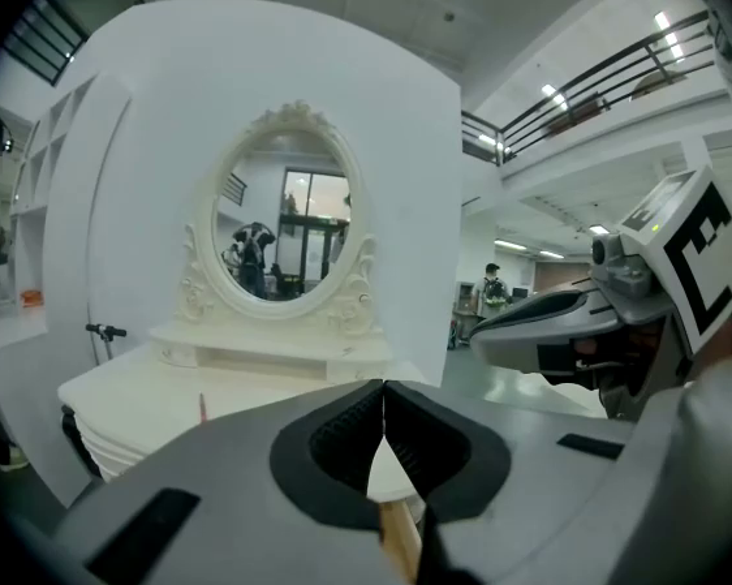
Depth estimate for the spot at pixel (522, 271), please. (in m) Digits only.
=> 4.090
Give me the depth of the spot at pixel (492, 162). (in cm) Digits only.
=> 231.4
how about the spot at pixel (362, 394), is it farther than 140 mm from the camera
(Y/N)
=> N
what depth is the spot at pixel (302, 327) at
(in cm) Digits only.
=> 60.3
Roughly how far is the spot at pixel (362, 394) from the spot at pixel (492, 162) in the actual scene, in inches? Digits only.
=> 141.7
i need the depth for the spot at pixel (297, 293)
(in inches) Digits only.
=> 24.7
